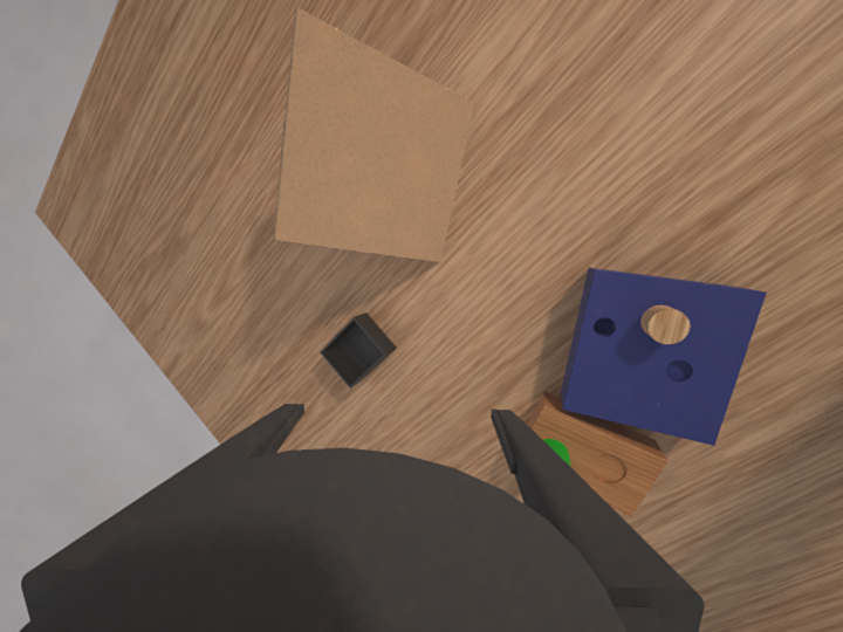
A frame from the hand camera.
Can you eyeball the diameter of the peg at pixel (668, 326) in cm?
3

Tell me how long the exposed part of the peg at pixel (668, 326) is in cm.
2

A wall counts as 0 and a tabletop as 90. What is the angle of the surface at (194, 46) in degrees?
90

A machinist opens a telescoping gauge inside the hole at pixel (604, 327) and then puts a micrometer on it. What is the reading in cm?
2

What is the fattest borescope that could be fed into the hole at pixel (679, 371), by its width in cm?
2

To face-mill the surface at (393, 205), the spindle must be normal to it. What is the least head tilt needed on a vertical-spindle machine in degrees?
55

